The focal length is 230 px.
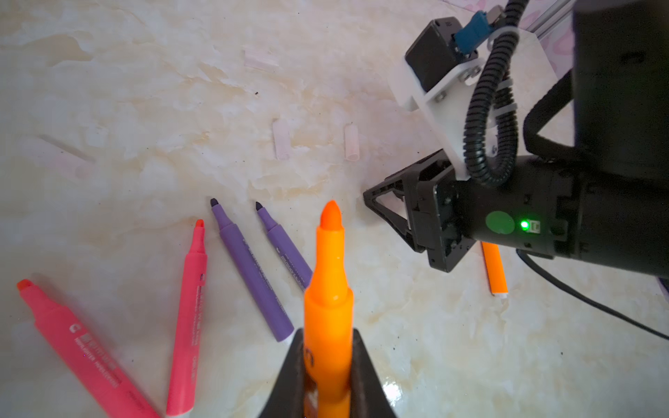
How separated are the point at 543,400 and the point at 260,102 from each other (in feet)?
1.435

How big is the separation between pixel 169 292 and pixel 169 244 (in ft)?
0.110

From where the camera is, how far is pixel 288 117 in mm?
252

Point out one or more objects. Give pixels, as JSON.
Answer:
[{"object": "orange plastic marker pen", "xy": [328, 275]}]

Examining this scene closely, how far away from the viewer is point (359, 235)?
0.789 ft

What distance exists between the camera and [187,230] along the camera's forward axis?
0.187m

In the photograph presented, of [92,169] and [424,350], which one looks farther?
[424,350]

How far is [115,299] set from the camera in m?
0.160

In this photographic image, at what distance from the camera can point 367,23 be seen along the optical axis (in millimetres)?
348

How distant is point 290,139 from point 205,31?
0.140 m

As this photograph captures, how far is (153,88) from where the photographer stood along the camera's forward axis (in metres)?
0.211

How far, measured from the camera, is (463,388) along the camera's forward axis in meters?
0.233

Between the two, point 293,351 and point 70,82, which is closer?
point 293,351

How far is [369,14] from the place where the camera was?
1.170 feet

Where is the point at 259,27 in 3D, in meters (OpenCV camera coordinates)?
(-0.077, -0.198, 0.274)

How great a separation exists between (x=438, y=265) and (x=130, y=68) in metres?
0.301

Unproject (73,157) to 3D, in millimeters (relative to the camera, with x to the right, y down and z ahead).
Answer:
(-188, -36, 175)

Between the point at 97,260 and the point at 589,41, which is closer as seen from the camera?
the point at 589,41
